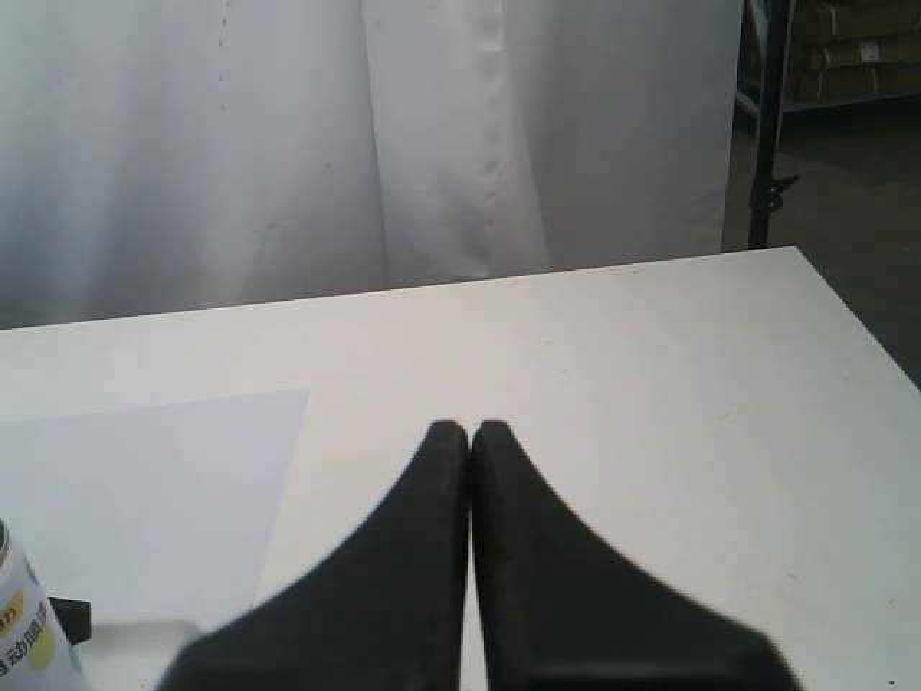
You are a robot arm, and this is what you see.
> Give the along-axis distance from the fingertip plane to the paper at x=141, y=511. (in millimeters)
287 mm or so.
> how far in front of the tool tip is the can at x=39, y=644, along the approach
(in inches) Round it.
Roughly 5 in ahead of the tips.
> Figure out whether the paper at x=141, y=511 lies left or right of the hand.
Left, judging by the image.
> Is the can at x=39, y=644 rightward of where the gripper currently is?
No
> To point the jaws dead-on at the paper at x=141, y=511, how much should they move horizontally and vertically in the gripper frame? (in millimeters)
Shift 201 mm left and 203 mm down.
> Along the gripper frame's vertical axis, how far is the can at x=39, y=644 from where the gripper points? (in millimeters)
It's 142 mm down.
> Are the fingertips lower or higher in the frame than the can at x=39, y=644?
The fingertips are higher in the frame.
